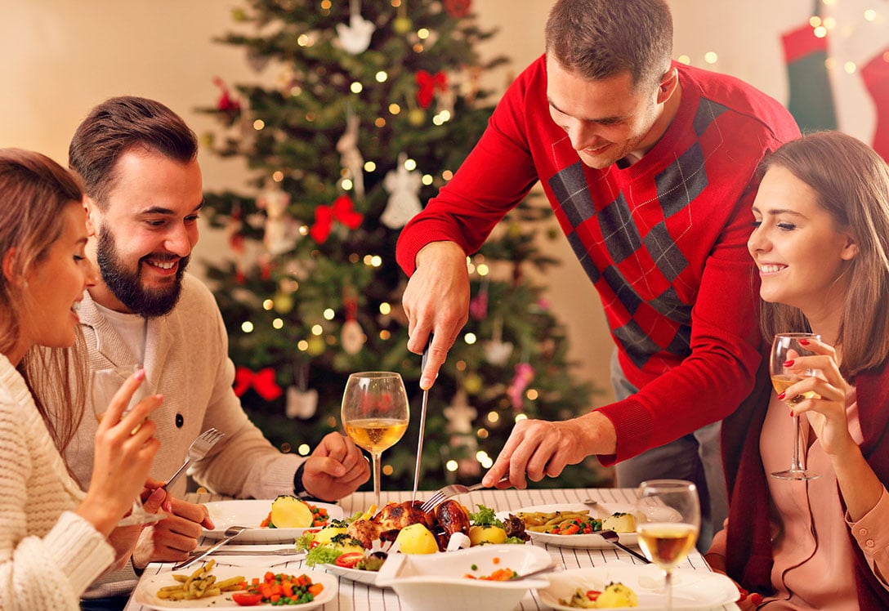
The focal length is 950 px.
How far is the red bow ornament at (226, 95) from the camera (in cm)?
404.3
